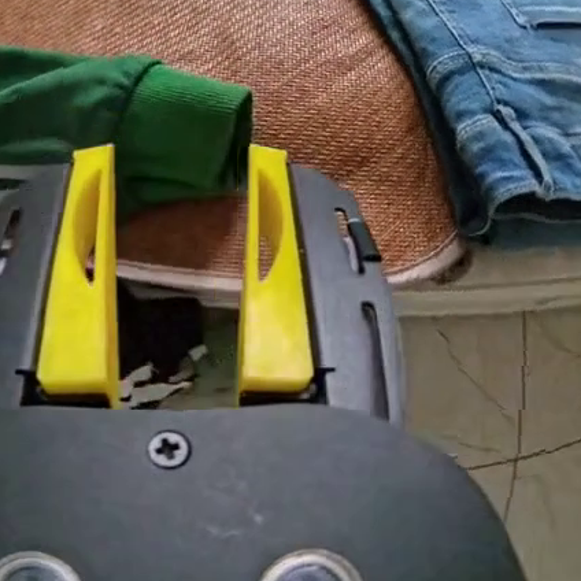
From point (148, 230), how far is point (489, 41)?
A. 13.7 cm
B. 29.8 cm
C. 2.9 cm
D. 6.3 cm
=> B.
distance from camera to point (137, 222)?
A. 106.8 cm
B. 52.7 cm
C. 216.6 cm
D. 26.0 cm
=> D.
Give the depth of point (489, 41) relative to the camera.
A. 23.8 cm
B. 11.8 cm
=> A.
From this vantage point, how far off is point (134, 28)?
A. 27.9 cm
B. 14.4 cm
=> A.
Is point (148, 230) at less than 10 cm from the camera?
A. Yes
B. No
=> B.
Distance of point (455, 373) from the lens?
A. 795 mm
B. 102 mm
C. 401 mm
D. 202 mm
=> A.
